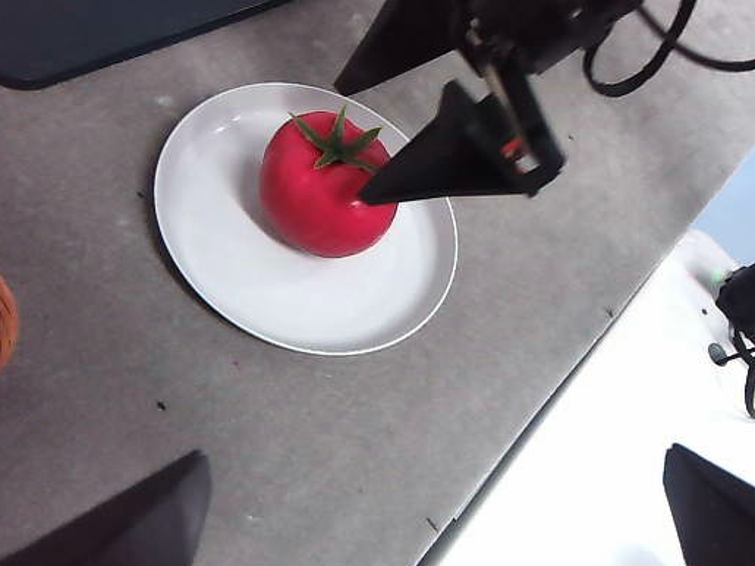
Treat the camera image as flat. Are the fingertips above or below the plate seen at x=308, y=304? Below
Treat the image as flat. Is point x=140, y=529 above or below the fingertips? Below
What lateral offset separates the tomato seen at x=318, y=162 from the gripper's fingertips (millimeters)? 66 millimeters to the left
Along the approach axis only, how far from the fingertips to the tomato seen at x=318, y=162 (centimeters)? ~25.7 centimeters
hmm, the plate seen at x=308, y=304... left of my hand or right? Left
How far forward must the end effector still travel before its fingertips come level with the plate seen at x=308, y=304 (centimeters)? ~26.6 centimeters
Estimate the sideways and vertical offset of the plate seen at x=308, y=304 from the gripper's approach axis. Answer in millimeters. 79 millimeters to the left / 67 millimeters down
